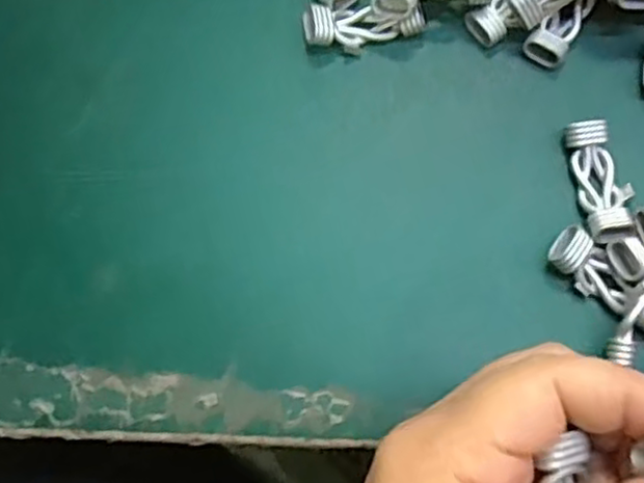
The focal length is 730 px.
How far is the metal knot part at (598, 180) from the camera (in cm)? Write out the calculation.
Opposite edges: (575, 122), (621, 236)
True size ~ 4.4 cm
Apparent size = sqrt((621 - 575)**2 + (236 - 122)**2) = 123 px
Depth = focal length * true size / apparent size = 730 * 4.4 / 123 = 26.1 cm
